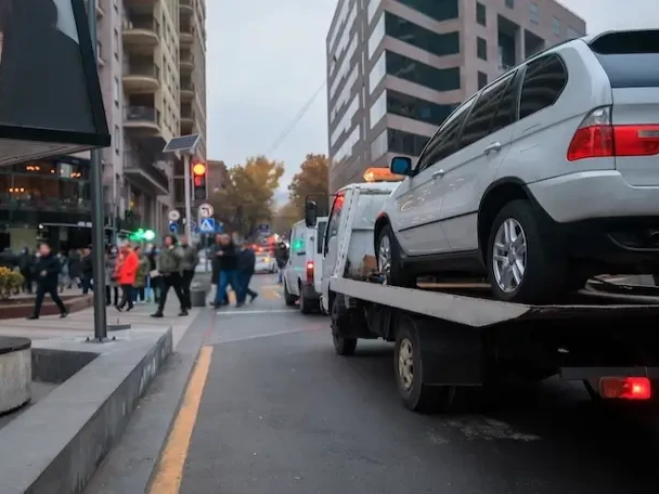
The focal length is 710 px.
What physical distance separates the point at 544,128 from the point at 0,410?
468 centimetres

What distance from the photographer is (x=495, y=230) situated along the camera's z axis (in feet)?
15.9

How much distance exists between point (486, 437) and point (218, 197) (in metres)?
65.4

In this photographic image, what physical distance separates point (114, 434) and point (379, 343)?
19.7 feet

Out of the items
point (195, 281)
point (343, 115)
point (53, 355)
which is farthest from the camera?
point (343, 115)

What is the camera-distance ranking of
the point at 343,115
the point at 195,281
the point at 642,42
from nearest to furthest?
the point at 642,42
the point at 195,281
the point at 343,115

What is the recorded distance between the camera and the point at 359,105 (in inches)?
2330

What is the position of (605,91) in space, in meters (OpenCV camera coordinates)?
(1.53, -0.86, 3.95)

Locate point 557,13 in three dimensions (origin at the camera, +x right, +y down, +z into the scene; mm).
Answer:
(19103, -19558, 59430)

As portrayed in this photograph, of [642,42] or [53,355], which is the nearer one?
[642,42]

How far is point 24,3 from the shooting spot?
20.0 ft

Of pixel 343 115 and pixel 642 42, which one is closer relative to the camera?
pixel 642 42

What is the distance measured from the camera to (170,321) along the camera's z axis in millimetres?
13781

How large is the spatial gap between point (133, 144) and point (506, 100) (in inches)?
1578

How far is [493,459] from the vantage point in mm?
4739

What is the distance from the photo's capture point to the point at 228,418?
19.6 ft

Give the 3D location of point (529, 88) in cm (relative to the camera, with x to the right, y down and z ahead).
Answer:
(135, -107, 480)

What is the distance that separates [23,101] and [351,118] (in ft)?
191

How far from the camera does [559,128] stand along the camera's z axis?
4.18 m

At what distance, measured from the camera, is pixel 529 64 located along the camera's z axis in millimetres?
4972

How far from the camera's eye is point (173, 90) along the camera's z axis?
51945 millimetres

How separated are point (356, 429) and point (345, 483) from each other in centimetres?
130

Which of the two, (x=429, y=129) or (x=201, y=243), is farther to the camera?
(x=429, y=129)
